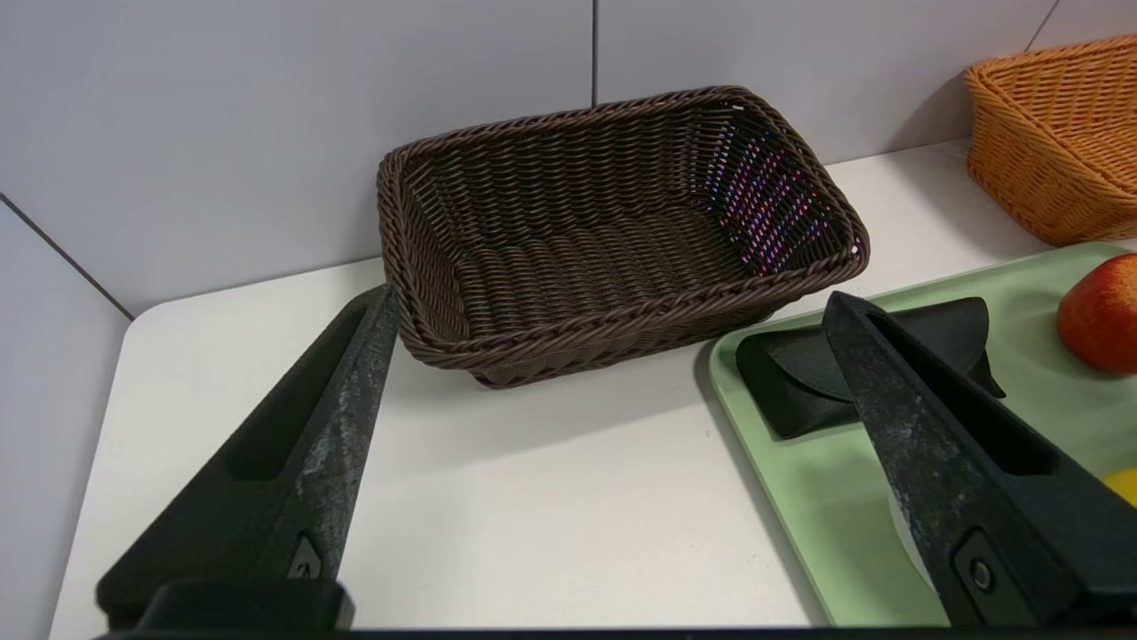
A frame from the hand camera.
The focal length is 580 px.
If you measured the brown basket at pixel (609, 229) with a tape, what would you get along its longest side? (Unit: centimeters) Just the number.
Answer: 29.8
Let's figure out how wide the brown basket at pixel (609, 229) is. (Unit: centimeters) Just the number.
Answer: 18.9
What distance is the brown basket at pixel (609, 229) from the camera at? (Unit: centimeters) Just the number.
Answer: 49.2
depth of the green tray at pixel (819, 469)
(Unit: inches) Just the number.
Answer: 14.4
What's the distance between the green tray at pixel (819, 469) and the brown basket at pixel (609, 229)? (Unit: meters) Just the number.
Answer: 0.249
